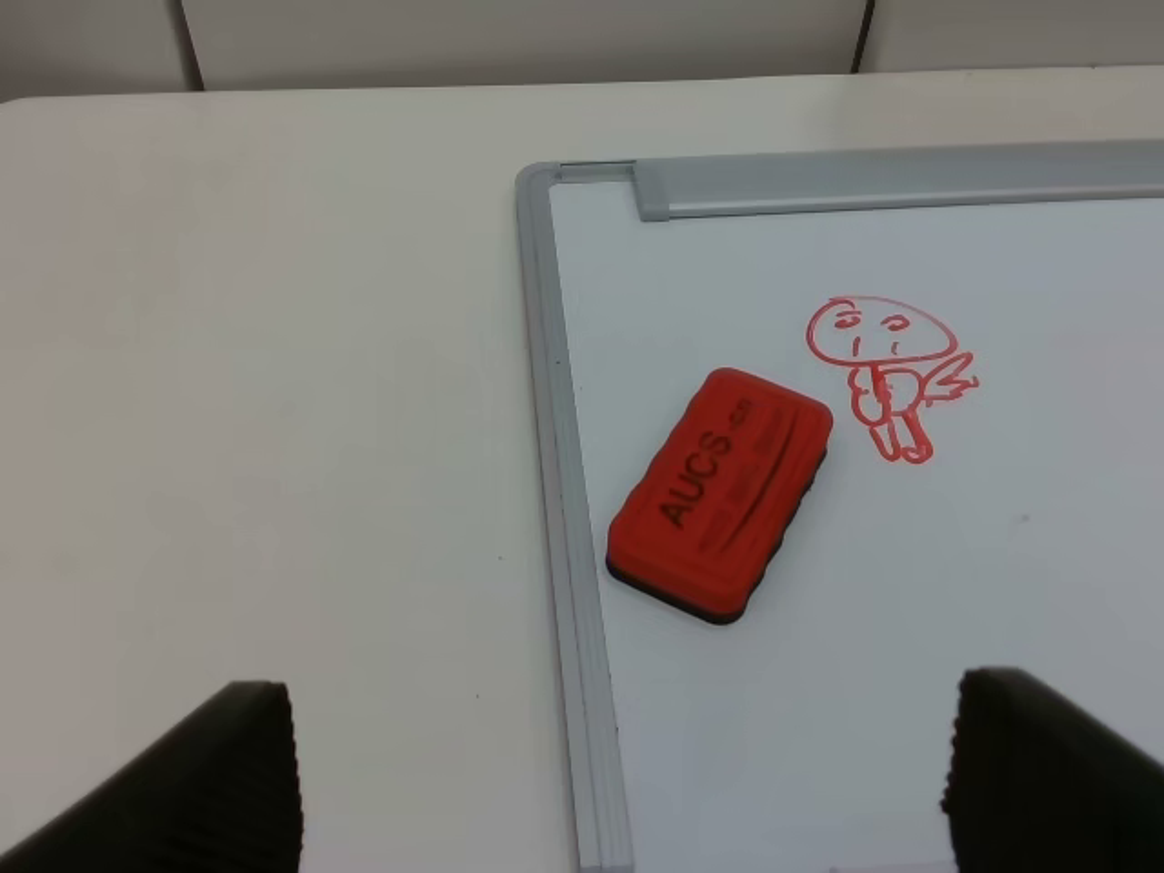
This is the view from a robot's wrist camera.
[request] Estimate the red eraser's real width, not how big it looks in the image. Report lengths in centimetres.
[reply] 5.8 centimetres.
